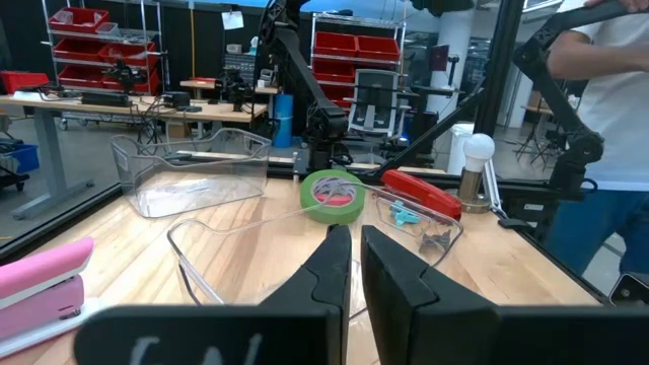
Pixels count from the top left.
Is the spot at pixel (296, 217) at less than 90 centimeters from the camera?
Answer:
Yes
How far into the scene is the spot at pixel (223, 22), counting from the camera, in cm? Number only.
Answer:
415.8
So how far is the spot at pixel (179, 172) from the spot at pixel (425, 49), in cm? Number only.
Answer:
401.5
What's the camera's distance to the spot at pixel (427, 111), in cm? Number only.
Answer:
369.4
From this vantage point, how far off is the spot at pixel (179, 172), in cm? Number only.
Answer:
55.7
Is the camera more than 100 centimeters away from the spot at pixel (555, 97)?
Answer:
No
